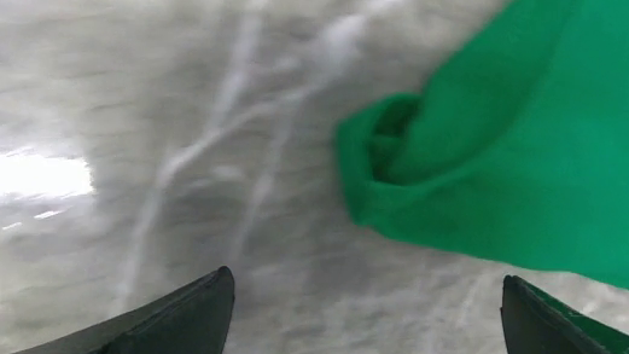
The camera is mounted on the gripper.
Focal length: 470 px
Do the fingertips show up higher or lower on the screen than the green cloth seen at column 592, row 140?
In the image, the fingertips appear lower than the green cloth seen at column 592, row 140.
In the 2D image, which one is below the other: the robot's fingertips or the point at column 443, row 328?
The point at column 443, row 328 appears below the robot's fingertips in the 2D image.
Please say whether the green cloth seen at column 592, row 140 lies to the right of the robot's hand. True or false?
True.
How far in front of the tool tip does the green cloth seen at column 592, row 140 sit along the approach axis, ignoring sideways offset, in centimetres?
Something like 6.9cm.
